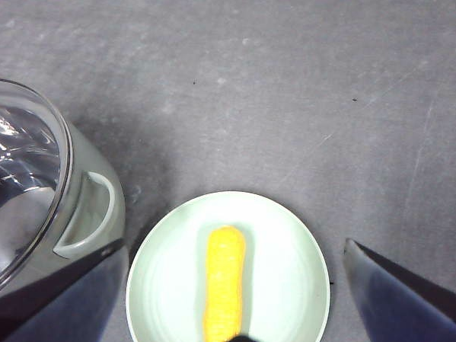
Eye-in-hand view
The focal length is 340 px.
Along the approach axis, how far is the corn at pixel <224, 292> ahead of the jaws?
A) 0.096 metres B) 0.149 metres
B)
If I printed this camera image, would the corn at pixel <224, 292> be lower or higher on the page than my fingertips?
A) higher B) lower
B)
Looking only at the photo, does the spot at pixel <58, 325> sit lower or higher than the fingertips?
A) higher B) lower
B)
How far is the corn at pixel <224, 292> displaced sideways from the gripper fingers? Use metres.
Left: 0.011 metres.
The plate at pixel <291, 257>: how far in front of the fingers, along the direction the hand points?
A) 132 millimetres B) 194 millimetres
B)
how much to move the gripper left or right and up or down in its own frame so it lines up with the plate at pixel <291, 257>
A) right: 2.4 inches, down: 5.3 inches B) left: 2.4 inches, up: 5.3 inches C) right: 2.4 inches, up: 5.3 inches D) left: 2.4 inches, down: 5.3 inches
A)
